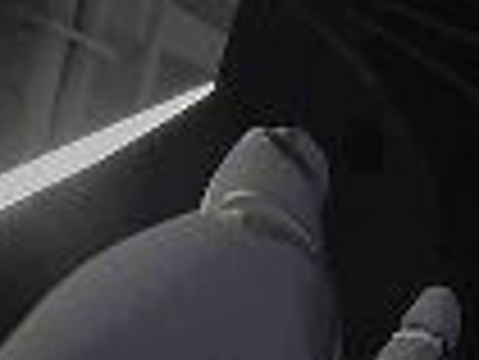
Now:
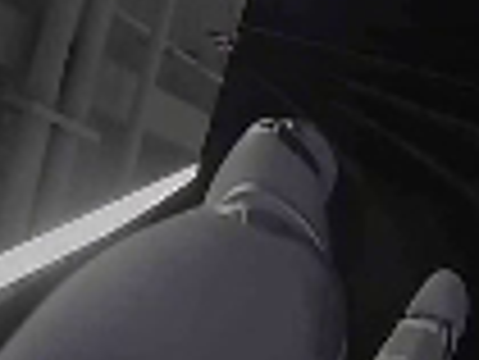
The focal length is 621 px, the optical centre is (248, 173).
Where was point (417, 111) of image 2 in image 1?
[438, 26]
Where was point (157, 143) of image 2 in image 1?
[174, 62]
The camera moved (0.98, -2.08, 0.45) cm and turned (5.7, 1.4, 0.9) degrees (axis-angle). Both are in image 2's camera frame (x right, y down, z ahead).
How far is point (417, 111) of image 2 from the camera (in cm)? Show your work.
Same point in image 1: (438, 26)
Lens distortion: too large to triangulate
Depth by eye ≈ 126.6 cm
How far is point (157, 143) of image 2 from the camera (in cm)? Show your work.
Same point in image 1: (174, 62)
Lens distortion: too large to triangulate
Depth by eye ≈ 351.1 cm
